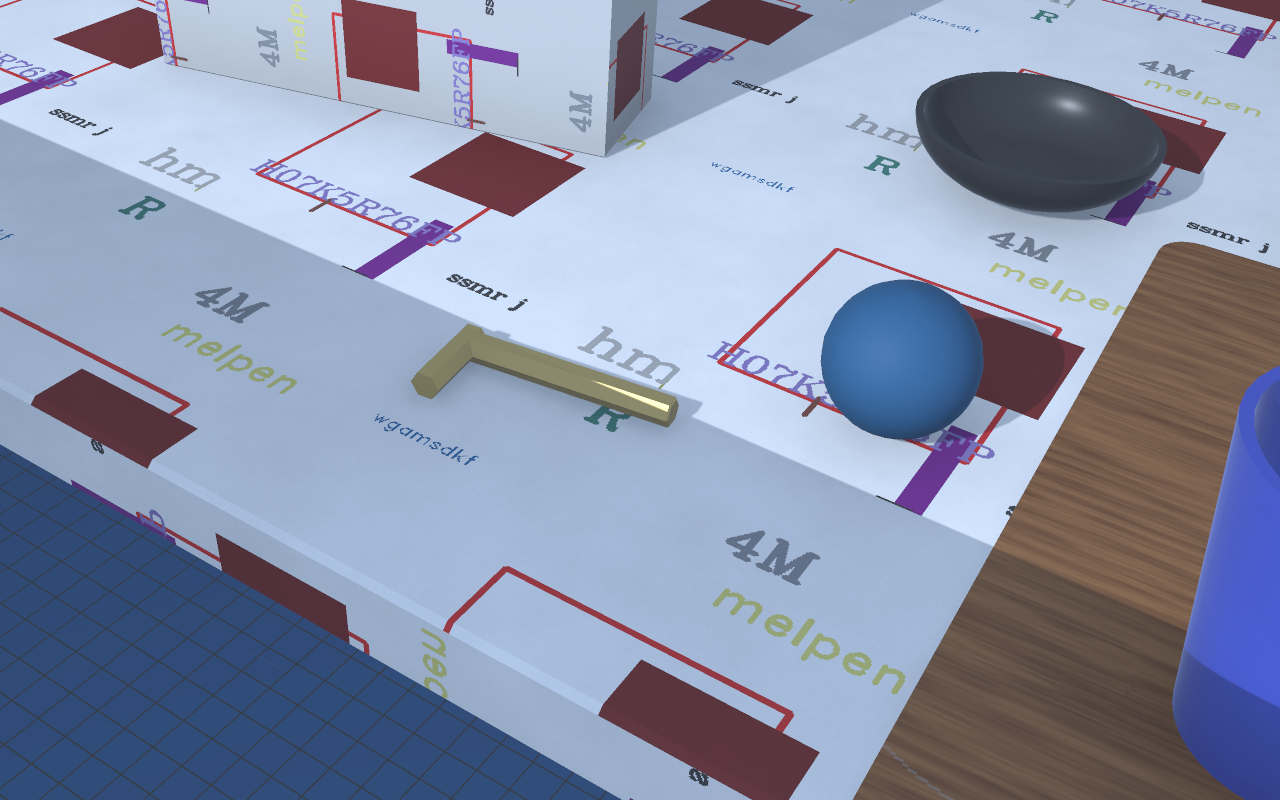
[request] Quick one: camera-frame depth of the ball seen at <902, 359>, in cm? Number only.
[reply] 36.8
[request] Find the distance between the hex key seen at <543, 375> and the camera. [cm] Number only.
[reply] 40.4
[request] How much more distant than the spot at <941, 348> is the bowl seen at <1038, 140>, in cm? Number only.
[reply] 17.9
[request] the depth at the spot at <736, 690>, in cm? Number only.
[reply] 32.0
